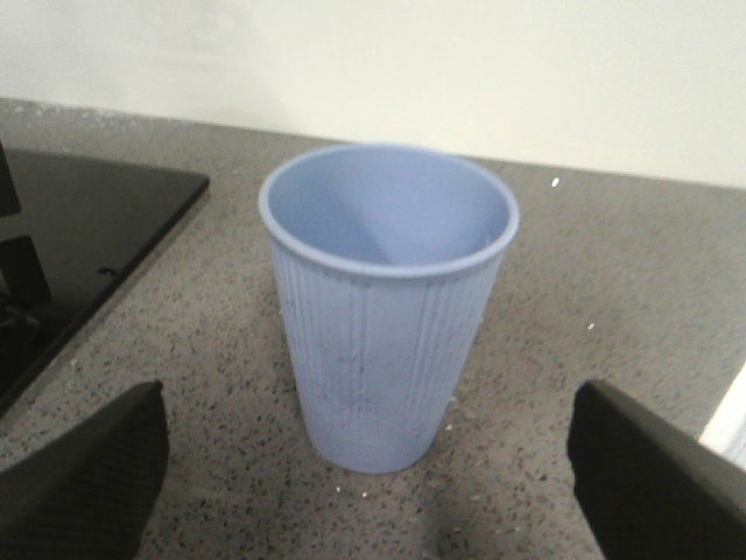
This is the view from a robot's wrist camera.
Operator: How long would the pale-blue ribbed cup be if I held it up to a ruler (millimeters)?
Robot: close to 111 millimetres
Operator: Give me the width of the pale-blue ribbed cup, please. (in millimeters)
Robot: Roughly 70 millimetres.
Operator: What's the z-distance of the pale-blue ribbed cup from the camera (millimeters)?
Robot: The depth is 157 millimetres.
